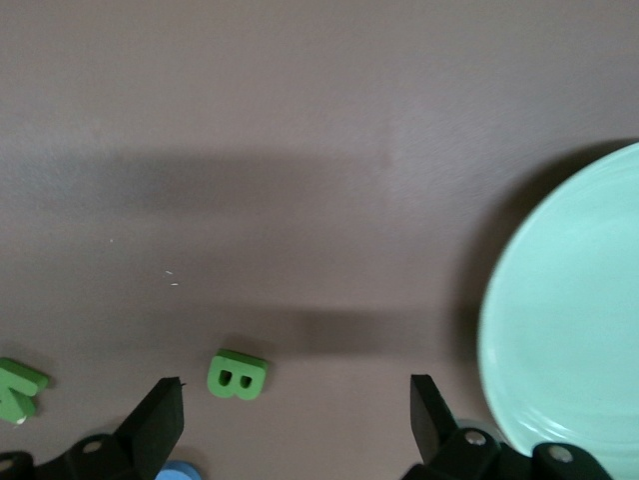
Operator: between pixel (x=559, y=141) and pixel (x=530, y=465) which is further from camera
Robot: pixel (x=559, y=141)
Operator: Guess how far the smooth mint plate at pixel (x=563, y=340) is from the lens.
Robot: 21.6 centimeters
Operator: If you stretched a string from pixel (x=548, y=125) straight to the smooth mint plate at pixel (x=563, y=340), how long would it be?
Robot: 11.9 centimeters
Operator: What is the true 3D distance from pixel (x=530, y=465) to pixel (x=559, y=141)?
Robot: 16.7 centimeters
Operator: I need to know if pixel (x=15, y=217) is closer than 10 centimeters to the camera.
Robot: no
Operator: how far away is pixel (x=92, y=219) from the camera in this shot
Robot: 21.0 centimeters
